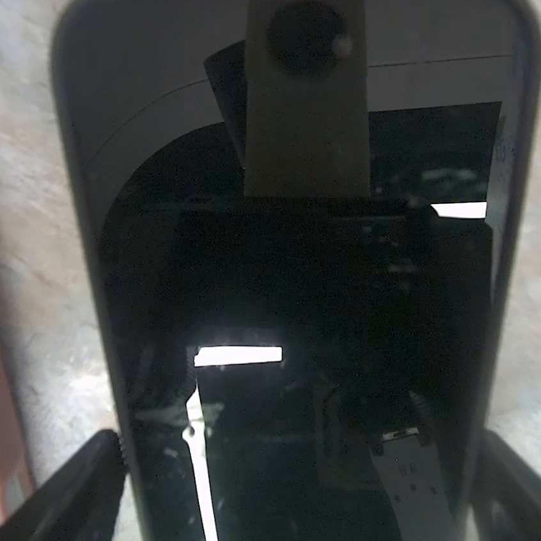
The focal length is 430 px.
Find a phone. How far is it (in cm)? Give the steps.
Position in the image: (299, 393)
Edge pixels: (91, 280), (508, 280)
Apparent size = 508 - 91 = 417 px
Actual size ~ 7.4 cm
Depth = focal length * actual size / apparent size = 430 * 7.4 / 417 = 7.6 cm
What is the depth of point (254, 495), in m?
0.093
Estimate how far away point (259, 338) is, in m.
0.081
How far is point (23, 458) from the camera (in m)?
0.102
